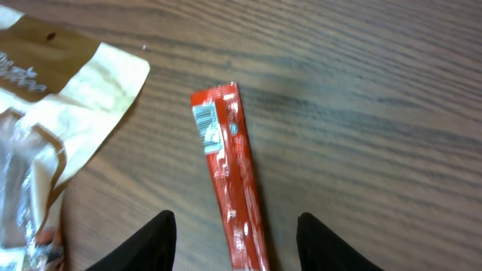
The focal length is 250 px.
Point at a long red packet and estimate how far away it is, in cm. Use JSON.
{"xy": [216, 105], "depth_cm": 16.4}
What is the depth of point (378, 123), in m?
0.153
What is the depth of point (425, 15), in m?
0.146
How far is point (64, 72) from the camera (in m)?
0.175
